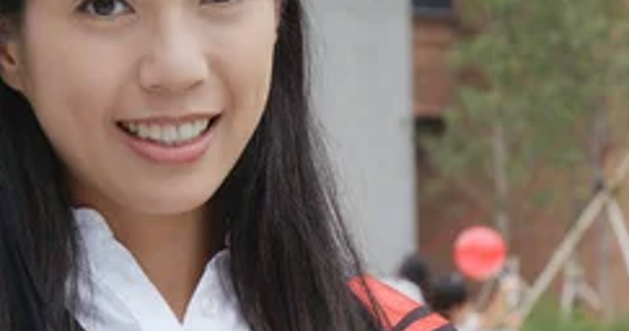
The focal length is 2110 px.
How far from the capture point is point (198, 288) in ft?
6.64

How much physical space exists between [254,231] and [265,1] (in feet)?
0.80

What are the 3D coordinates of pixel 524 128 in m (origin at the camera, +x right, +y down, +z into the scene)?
(1.96, -0.35, 19.70)

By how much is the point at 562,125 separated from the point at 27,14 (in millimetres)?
17519

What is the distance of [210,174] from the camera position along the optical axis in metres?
1.95

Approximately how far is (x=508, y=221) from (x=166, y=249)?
2115cm

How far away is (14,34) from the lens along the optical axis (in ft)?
6.47

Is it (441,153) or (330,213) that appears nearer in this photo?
(330,213)

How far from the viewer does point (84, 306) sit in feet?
6.39

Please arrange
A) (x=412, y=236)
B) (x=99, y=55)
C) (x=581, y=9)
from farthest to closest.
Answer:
1. (x=412, y=236)
2. (x=581, y=9)
3. (x=99, y=55)

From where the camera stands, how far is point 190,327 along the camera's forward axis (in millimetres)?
1988

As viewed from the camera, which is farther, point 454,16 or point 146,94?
point 454,16

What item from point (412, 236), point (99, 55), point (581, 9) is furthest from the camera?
point (412, 236)

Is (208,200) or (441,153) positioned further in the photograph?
(441,153)

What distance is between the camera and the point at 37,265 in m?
1.92

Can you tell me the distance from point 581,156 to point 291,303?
17723 mm

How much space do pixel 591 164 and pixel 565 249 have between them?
86 cm

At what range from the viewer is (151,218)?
2.02m

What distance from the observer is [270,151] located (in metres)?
2.09

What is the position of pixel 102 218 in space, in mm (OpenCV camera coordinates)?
(-201, 50, 2003)

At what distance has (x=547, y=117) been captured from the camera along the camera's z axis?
63.2 ft

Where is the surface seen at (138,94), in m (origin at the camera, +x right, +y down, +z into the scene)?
(-0.16, -0.06, 1.89)

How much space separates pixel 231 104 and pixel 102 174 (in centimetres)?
13
